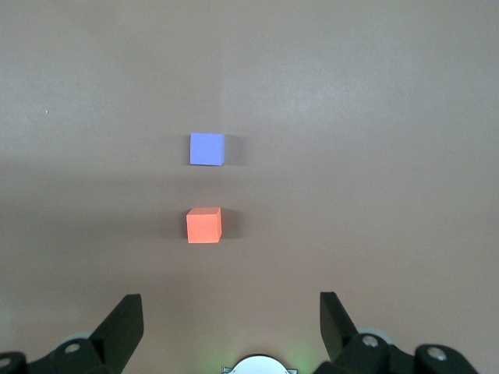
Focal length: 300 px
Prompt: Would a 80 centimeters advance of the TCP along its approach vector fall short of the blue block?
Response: no

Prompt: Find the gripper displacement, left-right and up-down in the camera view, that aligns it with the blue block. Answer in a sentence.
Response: Adjust 7.0 centimeters to the left and 9.2 centimeters up.

